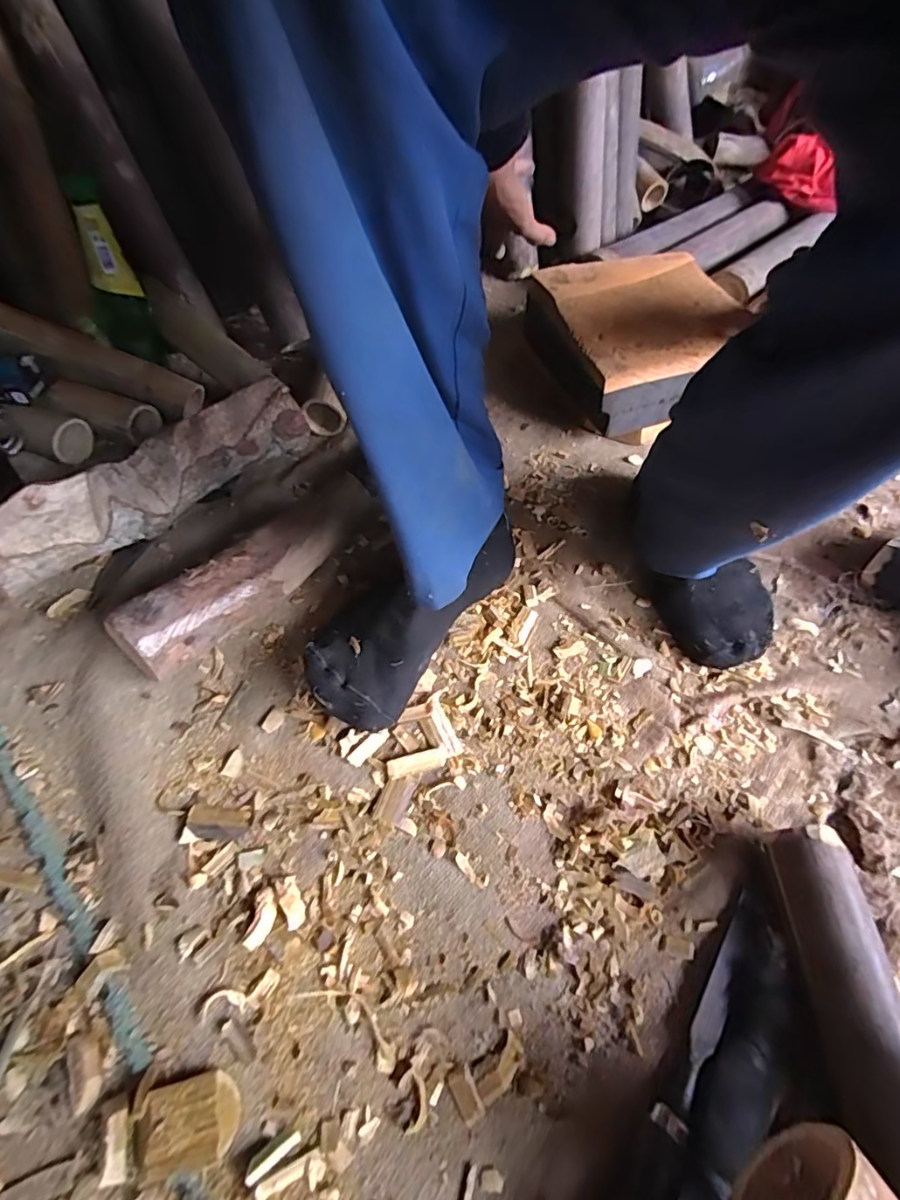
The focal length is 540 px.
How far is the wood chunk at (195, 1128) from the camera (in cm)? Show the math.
Opposite edges: (226, 1073), (139, 1184)
Actual size: about 8.0 cm
Apparent size = sqrt((226 - 139)^2 + (1184 - 1073)^2) = 141 px
Depth = focal length * actual size / apparent size = 540 * 8.0 / 141 = 30.6 cm
